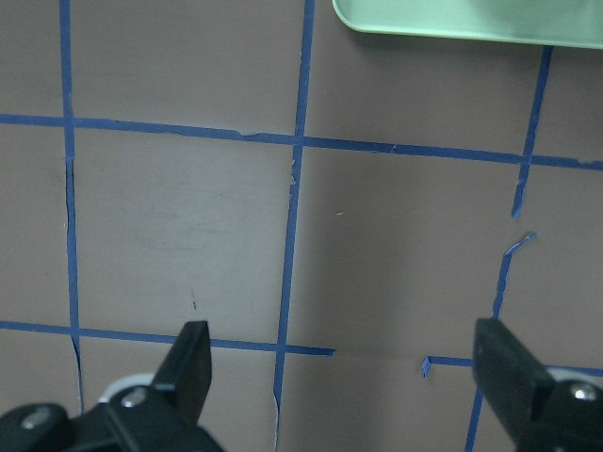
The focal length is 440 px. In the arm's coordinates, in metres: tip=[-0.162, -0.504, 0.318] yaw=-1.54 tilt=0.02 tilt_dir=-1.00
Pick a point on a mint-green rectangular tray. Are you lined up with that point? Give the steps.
Mint-green rectangular tray: at (553, 23)
Going straight down, the gripper lands at: (322, 201)
Gap right in the image ≈ 0.227 m
Gap up in the image ≈ 0.173 m
Image right, in the arm's axes = (cos(yaw), sin(yaw)) = (cos(-1.54), sin(-1.54)) = (0.031, -1.000)
Image up, in the arm's axes = (-sin(yaw), cos(yaw)) = (1.000, 0.031)
Move = gap right × image right + gap up × image up = 0.227 × (0.031, -1.000) + 0.173 × (1.000, 0.031) = (0.180, -0.222) m
Goal = tip + move = (-0.162, -0.504) + (0.180, -0.222) = (0.018, -0.726) m
Distance to move = √(0.180² + (-0.222)²) = 0.286 m
Lined up (within 0.02 m)? 0.286 ≥ 0.02, so no
